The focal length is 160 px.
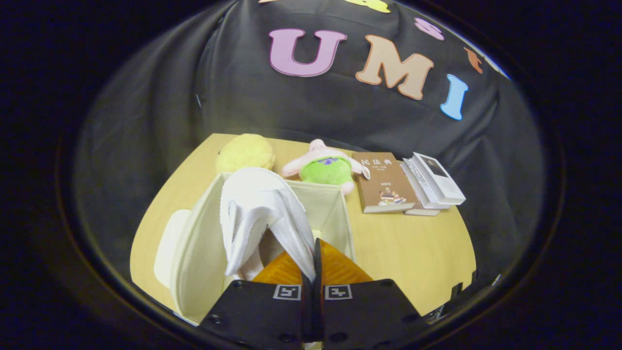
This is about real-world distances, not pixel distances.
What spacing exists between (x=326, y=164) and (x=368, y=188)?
155 millimetres

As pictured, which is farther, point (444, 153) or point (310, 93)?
point (444, 153)

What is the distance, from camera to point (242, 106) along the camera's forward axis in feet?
2.068

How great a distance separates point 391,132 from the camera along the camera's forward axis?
698 mm

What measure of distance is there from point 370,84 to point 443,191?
22.21 inches

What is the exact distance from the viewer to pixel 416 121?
626 millimetres

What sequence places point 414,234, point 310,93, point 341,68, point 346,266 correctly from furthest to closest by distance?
point 310,93
point 341,68
point 414,234
point 346,266

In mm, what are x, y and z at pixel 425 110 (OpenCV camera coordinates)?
(554, -402, 569)

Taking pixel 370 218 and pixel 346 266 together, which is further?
pixel 370 218

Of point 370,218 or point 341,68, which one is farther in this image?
point 341,68

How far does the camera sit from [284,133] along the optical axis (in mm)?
755

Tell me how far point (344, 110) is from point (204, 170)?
0.637 meters

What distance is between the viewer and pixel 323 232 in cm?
31.1

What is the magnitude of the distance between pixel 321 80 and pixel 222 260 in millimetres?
745

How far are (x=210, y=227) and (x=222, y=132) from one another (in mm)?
759

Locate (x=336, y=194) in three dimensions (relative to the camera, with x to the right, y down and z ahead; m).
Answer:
(0.035, 0.023, 0.247)

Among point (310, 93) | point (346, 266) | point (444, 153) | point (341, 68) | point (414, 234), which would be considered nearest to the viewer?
point (346, 266)

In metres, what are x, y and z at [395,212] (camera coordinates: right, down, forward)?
(0.247, 0.110, 0.432)

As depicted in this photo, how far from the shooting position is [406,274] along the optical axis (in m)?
0.287

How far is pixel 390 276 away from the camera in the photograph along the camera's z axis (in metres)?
0.286

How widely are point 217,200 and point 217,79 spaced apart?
2.306 ft

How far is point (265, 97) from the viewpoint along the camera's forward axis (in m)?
0.603

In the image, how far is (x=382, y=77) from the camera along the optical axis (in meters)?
0.492
